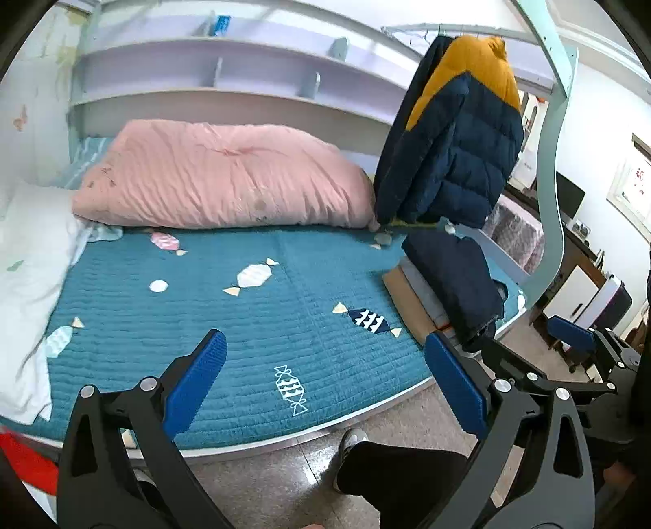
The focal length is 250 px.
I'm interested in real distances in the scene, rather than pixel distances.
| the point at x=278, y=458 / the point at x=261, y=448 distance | 14.9 inches. |
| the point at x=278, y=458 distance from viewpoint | 22.8 inches. |
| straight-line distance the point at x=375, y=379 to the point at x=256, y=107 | 46.1 inches. |
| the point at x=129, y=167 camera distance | 19.2 inches. |
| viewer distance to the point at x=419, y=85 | 24.2 inches. |
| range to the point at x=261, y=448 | 13.1 inches. |
